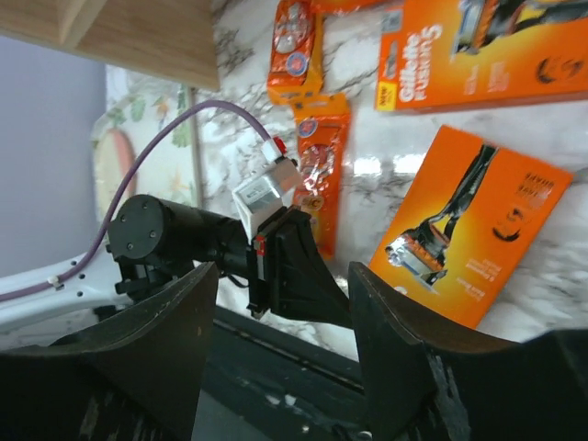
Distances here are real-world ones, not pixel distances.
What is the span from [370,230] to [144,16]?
16.03 inches

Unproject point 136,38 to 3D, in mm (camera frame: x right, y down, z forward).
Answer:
(-207, -238, 462)

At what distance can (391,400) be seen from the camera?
8.2 cm

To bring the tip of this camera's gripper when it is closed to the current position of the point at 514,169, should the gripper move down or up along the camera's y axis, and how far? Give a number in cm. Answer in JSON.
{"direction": "up", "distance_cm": 6.0}

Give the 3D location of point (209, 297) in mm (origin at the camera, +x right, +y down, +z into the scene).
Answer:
(-33, 28, 134)

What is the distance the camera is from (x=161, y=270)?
0.38m

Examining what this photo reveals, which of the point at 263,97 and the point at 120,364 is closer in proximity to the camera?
the point at 120,364

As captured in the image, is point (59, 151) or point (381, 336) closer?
point (381, 336)

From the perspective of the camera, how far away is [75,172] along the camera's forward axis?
2.835ft

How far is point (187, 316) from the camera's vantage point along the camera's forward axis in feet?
0.35

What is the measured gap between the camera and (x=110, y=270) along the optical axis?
1.239 feet

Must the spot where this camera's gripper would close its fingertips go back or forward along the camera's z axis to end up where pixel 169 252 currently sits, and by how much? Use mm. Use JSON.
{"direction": "forward", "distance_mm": 162}

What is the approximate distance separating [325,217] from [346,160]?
68mm

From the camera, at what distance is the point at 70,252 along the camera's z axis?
87.1 cm

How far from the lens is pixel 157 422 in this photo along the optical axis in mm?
84

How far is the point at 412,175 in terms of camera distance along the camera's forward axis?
0.35 meters

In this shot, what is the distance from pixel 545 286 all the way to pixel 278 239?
0.710 feet

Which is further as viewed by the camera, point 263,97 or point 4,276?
point 4,276

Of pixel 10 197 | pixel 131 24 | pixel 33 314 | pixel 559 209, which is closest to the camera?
pixel 559 209

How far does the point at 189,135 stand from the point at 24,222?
1.626 feet

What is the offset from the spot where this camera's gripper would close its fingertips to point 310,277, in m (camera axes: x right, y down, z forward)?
(0.020, 0.032, 0.186)

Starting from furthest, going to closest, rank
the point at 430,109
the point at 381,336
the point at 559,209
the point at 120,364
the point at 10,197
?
the point at 10,197, the point at 430,109, the point at 559,209, the point at 381,336, the point at 120,364

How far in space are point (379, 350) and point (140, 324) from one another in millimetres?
59

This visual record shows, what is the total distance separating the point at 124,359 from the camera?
0.07m

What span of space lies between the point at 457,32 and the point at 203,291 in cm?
29.8

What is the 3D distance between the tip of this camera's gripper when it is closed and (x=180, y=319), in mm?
56

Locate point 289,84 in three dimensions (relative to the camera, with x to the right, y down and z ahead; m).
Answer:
(-0.008, -0.162, 0.423)
